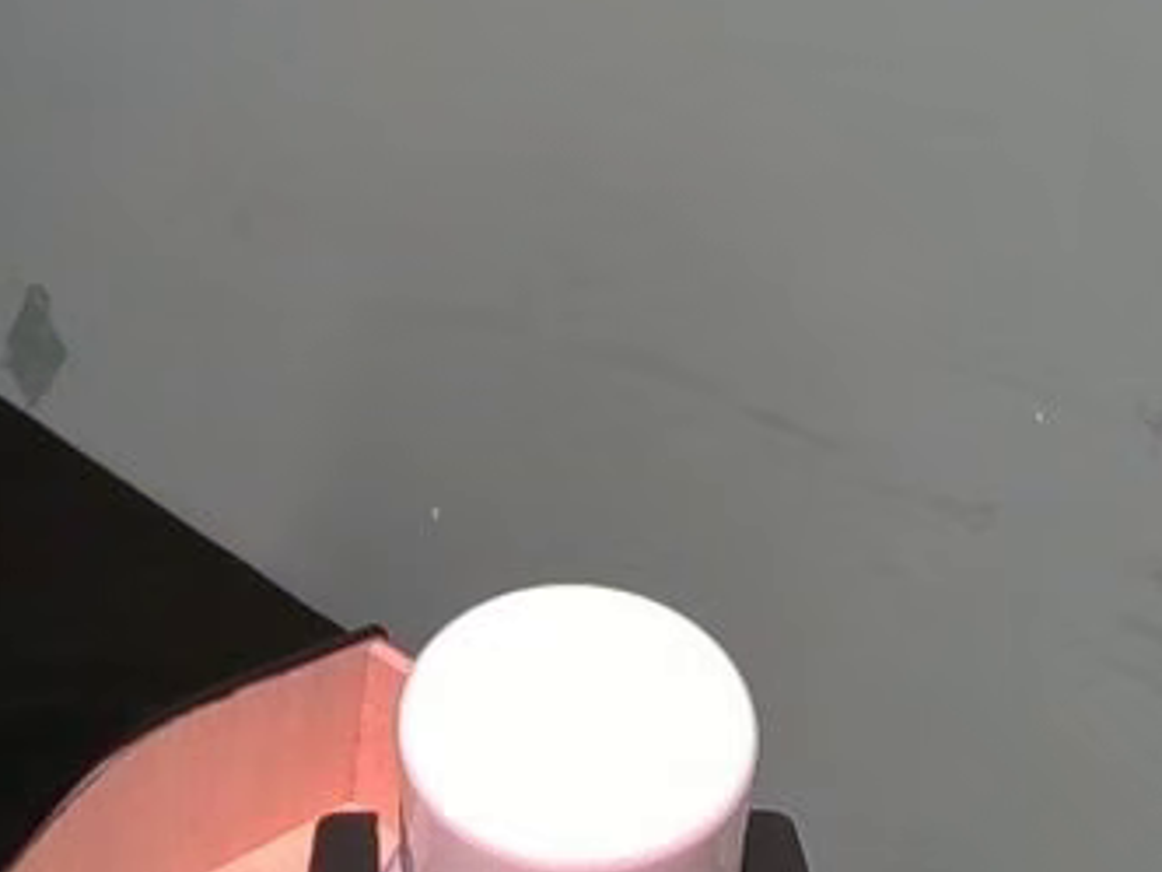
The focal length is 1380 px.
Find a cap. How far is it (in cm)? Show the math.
Position in the image: (575, 723)
Endpoints: (404, 796), (747, 796)
Apparent span = 747 - 404 = 343 px
Real span ~ 3.1 cm
Depth = focal length * real span / apparent span = 1380 * 3.1 / 343 = 12.5 cm
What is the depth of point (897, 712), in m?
0.47
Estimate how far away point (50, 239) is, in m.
0.79
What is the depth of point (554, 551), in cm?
56.3
